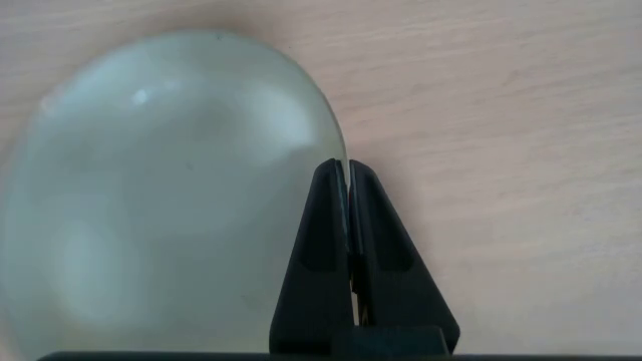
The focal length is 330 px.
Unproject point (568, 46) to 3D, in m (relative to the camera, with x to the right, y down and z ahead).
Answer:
(0.122, -0.066, 0.158)

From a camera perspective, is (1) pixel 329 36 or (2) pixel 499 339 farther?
(1) pixel 329 36

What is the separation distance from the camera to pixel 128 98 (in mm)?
160

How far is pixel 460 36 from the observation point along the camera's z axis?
0.551 feet

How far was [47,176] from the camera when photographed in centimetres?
15.6

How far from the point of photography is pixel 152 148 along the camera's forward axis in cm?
16.1

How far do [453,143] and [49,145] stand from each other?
0.634 ft

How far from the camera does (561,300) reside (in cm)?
12.6

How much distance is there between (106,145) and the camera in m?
0.16

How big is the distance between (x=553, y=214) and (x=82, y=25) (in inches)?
10.86

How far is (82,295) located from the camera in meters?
0.15

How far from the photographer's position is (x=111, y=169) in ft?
0.53

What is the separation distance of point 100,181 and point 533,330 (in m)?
0.20

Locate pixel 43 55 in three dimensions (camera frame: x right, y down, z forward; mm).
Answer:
(-165, -75, 195)

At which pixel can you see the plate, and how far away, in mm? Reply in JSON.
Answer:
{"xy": [159, 191], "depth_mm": 158}

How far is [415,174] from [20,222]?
0.603 feet

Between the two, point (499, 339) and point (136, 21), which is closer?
point (499, 339)
